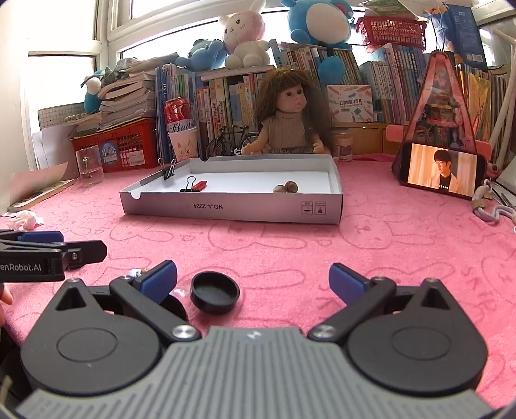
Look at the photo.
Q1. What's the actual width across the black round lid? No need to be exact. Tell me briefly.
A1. Roughly 3 cm.

